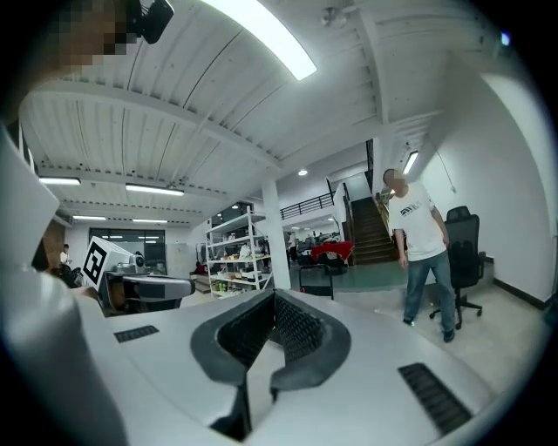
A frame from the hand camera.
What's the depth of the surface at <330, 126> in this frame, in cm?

174.2 cm.

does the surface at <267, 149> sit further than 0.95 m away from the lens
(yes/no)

Yes.

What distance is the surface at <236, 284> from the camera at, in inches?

127.0 in.

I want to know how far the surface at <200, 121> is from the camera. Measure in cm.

123.7 cm.

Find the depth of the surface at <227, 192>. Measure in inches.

139.9 in.

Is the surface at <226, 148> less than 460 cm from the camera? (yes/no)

Yes.

